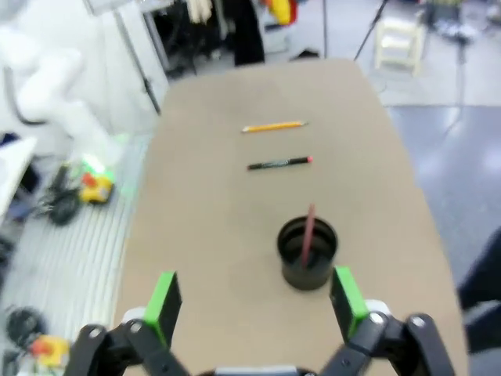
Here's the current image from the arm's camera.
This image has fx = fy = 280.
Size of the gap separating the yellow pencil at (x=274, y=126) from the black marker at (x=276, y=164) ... 10.6 cm
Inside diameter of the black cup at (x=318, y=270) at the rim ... 7.5 cm
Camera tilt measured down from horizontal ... 52 degrees
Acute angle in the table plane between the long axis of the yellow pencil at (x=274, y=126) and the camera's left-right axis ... 0 degrees
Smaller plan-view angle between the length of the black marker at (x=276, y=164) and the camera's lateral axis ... 2 degrees
